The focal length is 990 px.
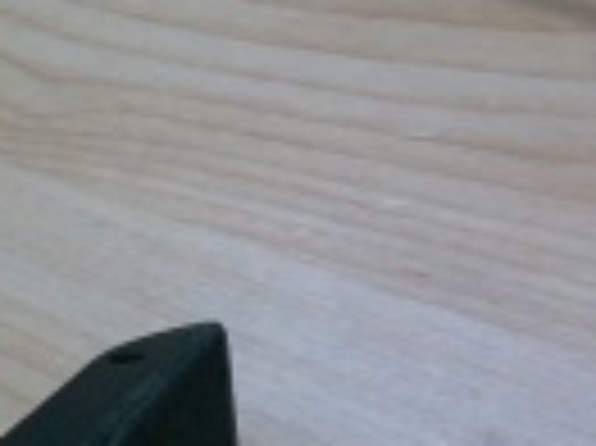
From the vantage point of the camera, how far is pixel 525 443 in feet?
0.42

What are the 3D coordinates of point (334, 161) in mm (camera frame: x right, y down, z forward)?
(7, -10, 168)

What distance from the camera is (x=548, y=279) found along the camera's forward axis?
0.476 feet

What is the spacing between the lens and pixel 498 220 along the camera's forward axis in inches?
6.06

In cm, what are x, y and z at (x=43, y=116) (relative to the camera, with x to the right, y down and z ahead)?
(-4.1, -1.7, 18.6)

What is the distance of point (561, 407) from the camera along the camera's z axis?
0.431 ft

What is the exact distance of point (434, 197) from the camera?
159 millimetres

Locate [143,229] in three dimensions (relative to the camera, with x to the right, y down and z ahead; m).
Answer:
(-0.023, 0.002, 0.166)

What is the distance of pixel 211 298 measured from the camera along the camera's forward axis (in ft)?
0.51

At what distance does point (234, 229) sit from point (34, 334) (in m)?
0.03

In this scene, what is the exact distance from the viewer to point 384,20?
7.40 inches

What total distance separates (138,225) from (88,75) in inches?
1.48

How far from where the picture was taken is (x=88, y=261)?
16.4cm

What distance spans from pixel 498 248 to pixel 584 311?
18 mm

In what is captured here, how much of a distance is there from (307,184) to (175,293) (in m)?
0.03

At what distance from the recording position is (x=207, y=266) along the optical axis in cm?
15.9

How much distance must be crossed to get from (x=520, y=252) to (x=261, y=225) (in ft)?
0.14
